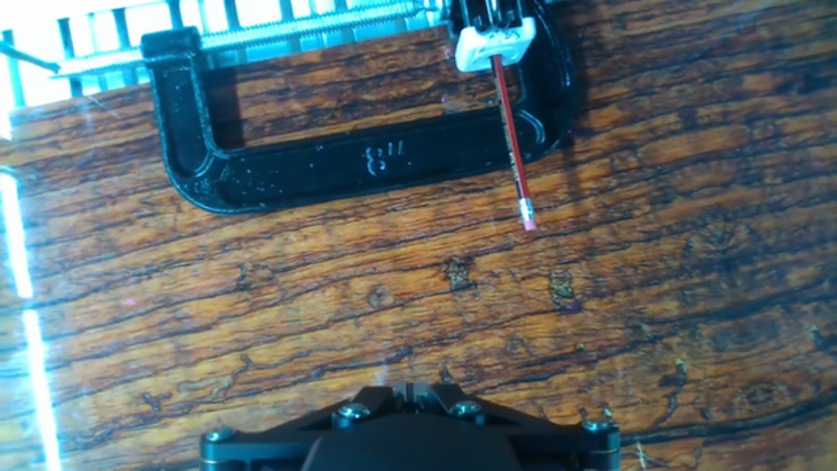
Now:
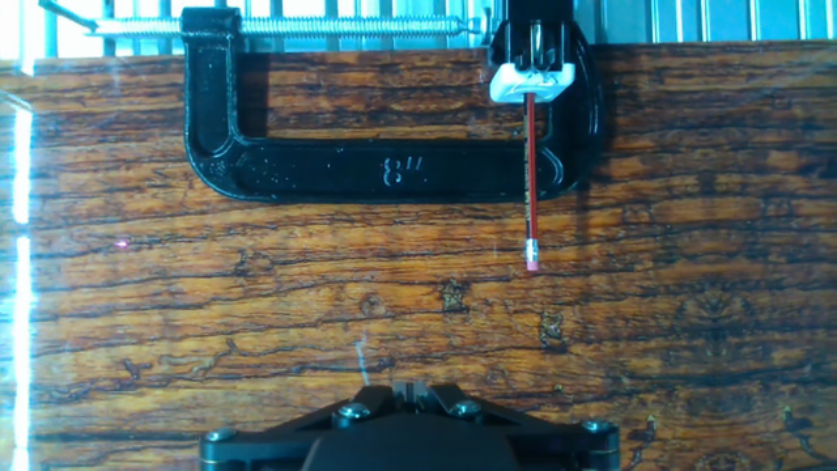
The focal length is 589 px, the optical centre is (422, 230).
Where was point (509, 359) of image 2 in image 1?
[525, 326]
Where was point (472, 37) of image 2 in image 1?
[430, 15]
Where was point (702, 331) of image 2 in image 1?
[714, 265]
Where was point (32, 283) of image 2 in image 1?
[40, 333]
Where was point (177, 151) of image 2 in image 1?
[159, 177]
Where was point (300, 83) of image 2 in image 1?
[269, 90]
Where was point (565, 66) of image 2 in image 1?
[524, 20]
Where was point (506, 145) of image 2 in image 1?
[483, 114]
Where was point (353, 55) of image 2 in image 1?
[316, 54]
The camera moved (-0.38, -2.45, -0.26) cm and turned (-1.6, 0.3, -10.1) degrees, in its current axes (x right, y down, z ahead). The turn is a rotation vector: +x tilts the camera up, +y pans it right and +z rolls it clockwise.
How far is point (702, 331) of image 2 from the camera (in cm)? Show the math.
In image 1: (714, 265)
Lens distortion: small
Without the rotation = (714, 265) rotated by (1.6, -0.3, 10.1) degrees = (700, 299)
Shift in y = 299 - 331 = -32 px
Pixels from centre = 299 - 230 = 69 px
Depth = (focal length × move down - pixels from centre × move ahead) / shift = (589 × (-2.45) - 69 × (-0.26)) / (-32) = (-1443.05 - (-17.94)) / (-32) = -1425.11 / (-32) = 44.5 cm
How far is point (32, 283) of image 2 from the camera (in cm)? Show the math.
In image 1: (40, 333)
Lens distortion: small
Without the rotation = (40, 333) rotated by (1.6, -0.3, 10.1) degrees = (26, 248)
Shift in y = 248 - 283 = -35 px
Pixels from centre = 248 - 230 = 18 px
Depth = (focal length × move down - pixels from centre × move ahead) / shift = (589 × (-2.45) - 18 × (-0.26)) / (-35) = (-1443.05 - (-4.68)) / (-35) = -1438.37 / (-35) = 41.1 cm
